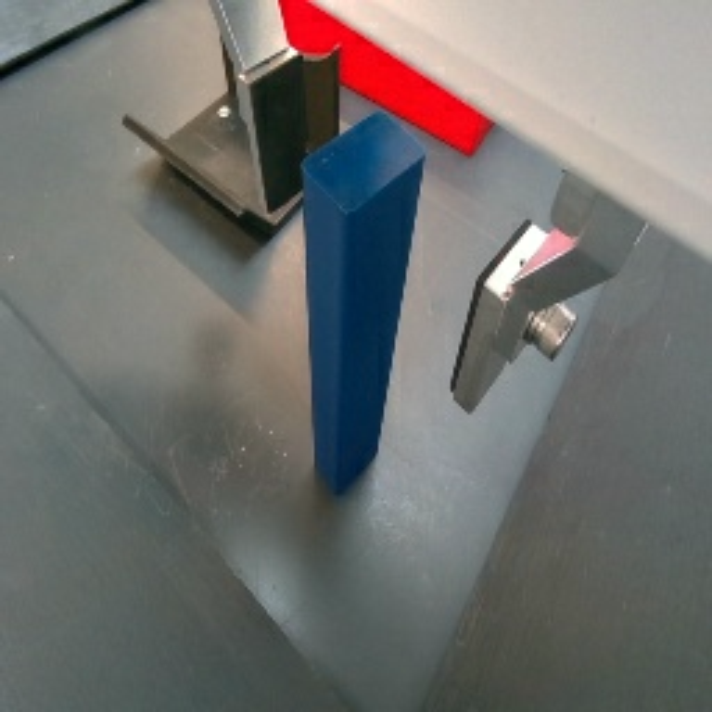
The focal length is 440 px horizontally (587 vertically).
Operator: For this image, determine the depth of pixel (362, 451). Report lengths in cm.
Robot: 22.3 centimetres, roughly.
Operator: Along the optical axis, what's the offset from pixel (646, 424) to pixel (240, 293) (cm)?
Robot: Depth difference is 8.8 centimetres.
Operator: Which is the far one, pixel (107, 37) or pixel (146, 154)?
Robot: Pixel (107, 37), by depth.
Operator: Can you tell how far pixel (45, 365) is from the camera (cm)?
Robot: It's roughly 24.5 centimetres from the lens.
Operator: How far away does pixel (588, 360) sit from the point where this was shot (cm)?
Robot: It's roughly 26.1 centimetres from the lens.
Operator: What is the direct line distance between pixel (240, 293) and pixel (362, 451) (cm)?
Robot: I get 12.7 centimetres.
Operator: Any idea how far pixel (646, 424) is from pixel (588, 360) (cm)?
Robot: They're about 5.9 centimetres apart.
